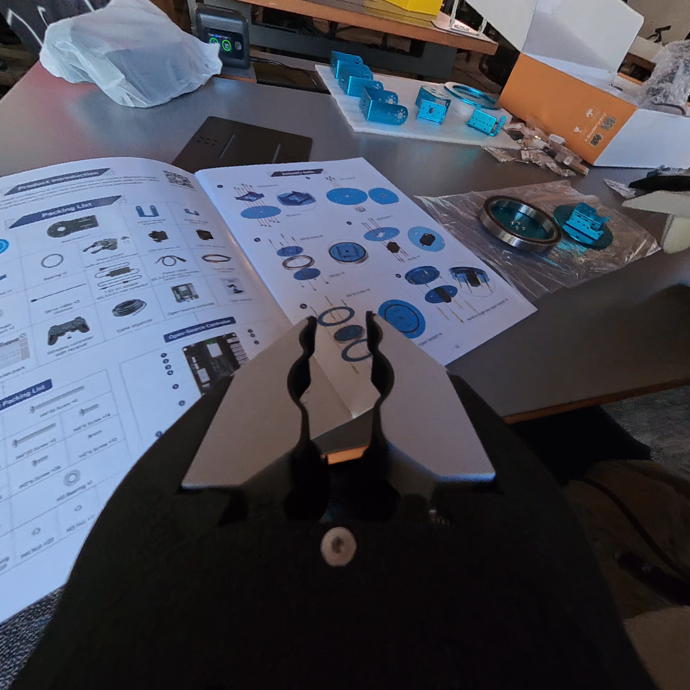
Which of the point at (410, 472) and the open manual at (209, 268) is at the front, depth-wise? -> That would be the point at (410, 472).
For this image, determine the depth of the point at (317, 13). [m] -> That's 0.951 m.
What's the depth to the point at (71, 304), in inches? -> Around 6.6 in.
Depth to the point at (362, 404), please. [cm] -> Roughly 18.1 cm from the viewpoint.
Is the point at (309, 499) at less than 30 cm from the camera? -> Yes.
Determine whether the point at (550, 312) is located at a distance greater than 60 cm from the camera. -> No.
